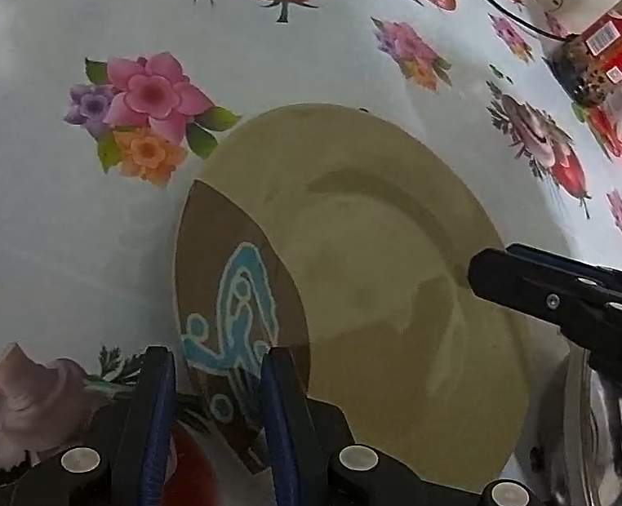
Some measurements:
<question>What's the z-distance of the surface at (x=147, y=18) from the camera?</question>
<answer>6.9 in</answer>
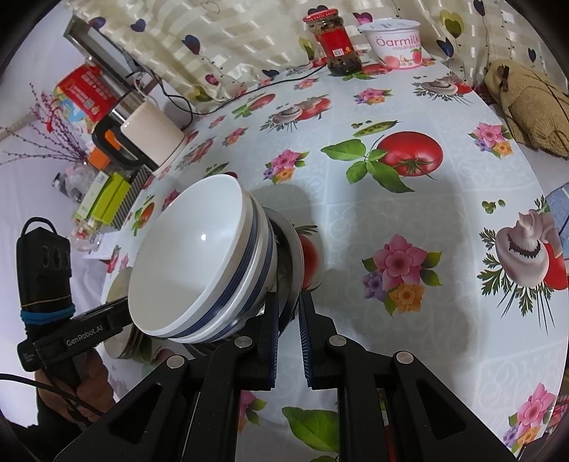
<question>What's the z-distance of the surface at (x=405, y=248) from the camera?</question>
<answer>5.5 in</answer>
